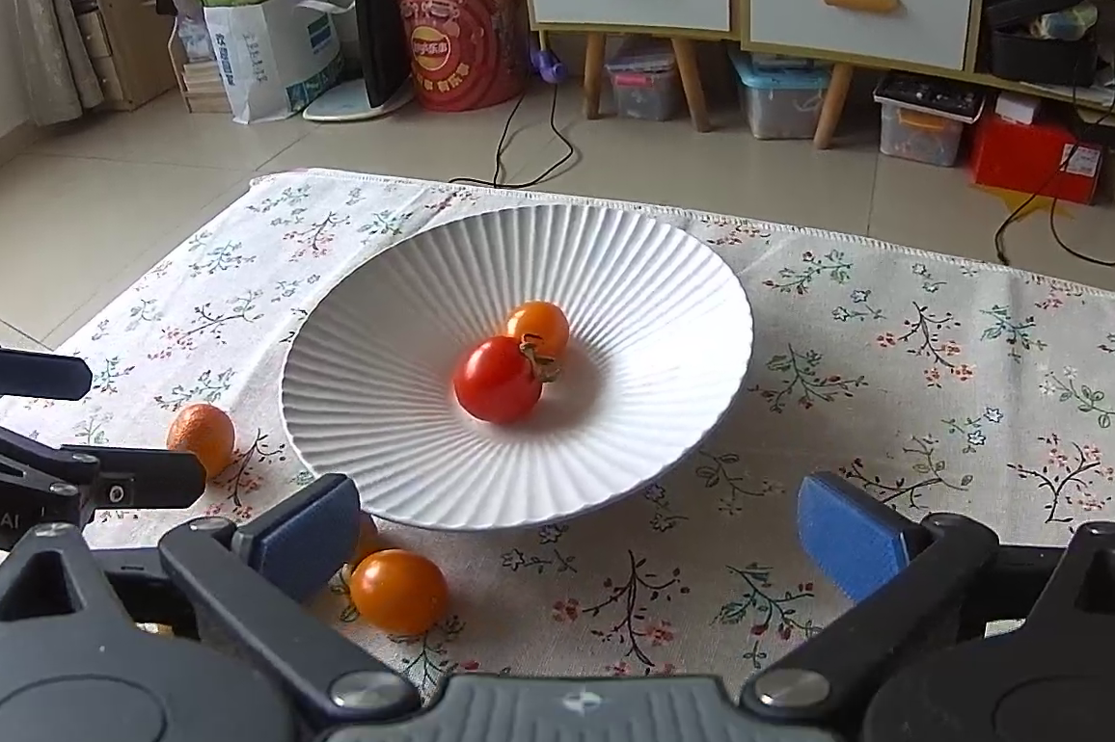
What is the Euclidean distance between the white ribbed plate seen at (657, 313) and the red tomato seen at (496, 383)? Roughly 8.4cm.
Can you tell whether the red tomato seen at (496, 383) is broader than 1.6cm? Yes or no? Yes.
Which sits closer to the camera, the white ribbed plate seen at (657, 313) or the orange tomato seen at (399, 592), in this frame? The orange tomato.
distance from camera to the red tomato seen at (496, 383)? Roughly 29.8cm.
